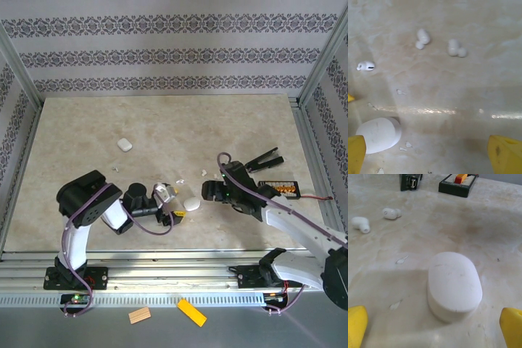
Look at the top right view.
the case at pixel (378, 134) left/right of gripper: Left
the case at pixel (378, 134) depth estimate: 17.4 centimeters
